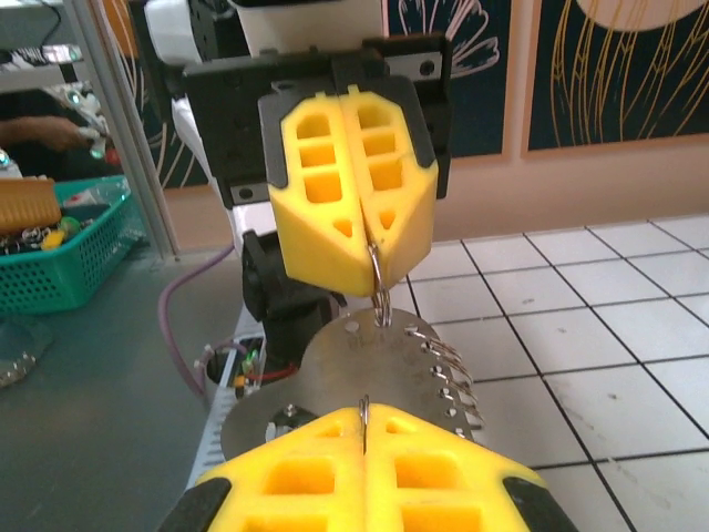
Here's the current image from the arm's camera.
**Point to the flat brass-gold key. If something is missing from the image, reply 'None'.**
None

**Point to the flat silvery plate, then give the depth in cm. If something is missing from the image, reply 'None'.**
<360, 371>, 12.5 cm

